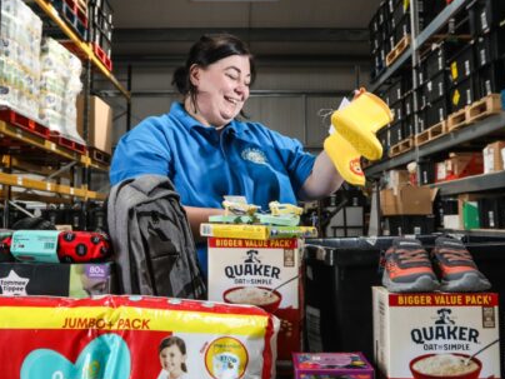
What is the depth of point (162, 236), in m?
1.584
